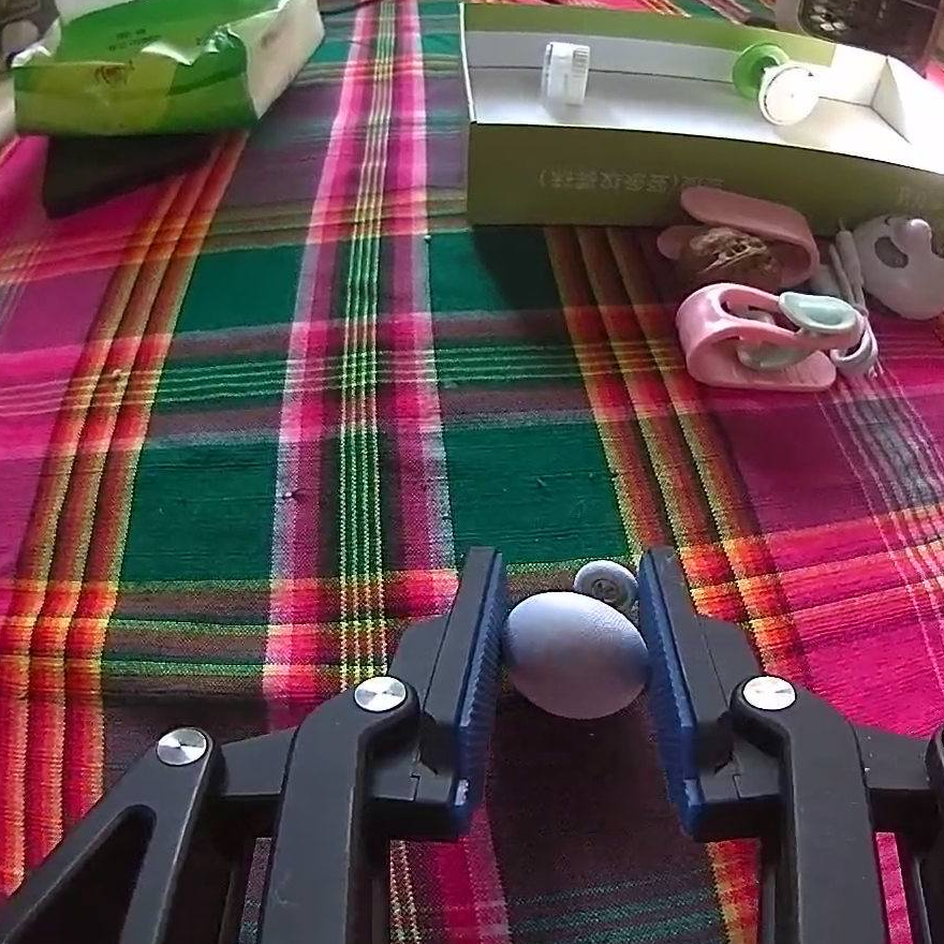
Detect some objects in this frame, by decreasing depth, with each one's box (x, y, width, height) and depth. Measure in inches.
small white round object: [758, 62, 63, 65]; 10.9 in
white plastic cap: [541, 41, 50, 64]; 9.9 in
pink plastic clip: [657, 186, 164, 100]; 7.6 in
pink plastic clip: [676, 283, 190, 109]; 6.2 in
small white round object: [572, 560, 65, 49]; 5.0 in
small white round object: [503, 591, 146, 129]; 3.9 in

